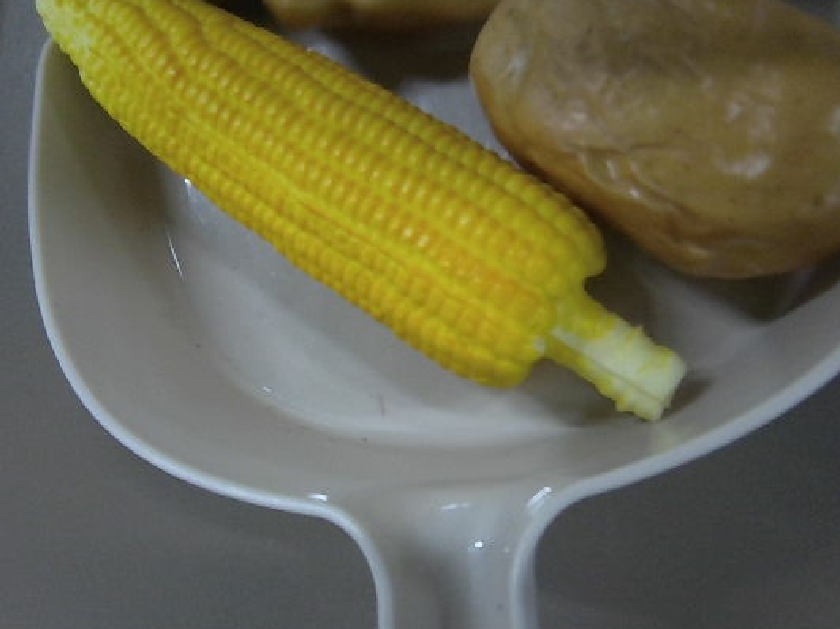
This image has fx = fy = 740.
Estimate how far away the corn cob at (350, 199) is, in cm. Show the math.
Actual size ≈ 4.9 cm
Opposite edges: (306, 271), (411, 105)
Size in the image = √((411 − 306)² + (271 − 105)²) = 196 px
Depth = focal length × actual size / size in the image = 740 × 4.9 / 196 = 18.5 cm
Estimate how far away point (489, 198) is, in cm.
16.7
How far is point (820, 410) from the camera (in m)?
0.194
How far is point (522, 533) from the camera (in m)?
0.154
